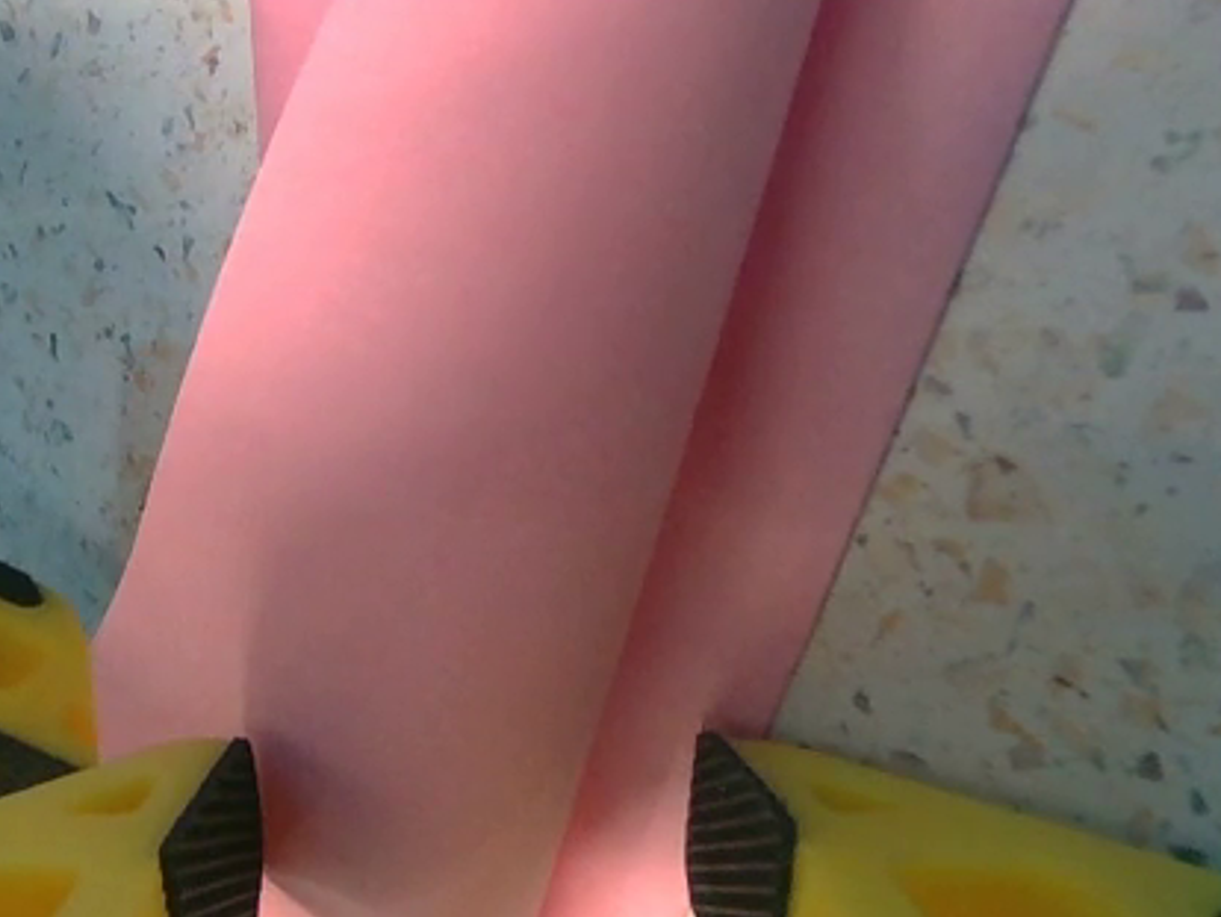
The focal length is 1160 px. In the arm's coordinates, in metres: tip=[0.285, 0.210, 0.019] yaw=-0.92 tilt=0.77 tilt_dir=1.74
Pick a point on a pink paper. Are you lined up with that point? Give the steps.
Pink paper: at (461, 334)
Where the gripper would land if it went straight down: (478, 797)
Error right in the picture ≈ 0.005 m
Error up in the picture ≈ 0.039 m
Picture right, in the arm's axes = (cos(yaw), sin(yaw)) = (cos(-0.92), sin(-0.92)) = (0.606, -0.796)
Picture up, in the arm's axes = (-sin(yaw), cos(yaw)) = (0.796, 0.606)
Move = error right × picture right + error up × picture up = 0.005 × (0.606, -0.796) + 0.039 × (0.796, 0.606) = (0.034, 0.020) m
Target = tip + move = (0.285, 0.210) + (0.034, 0.020) = (0.319, 0.230) m
Length of the move = √(0.034² + 0.020²) = 0.039 m
Lined up (within 0.02 m)? 0.039 ≥ 0.02, so no
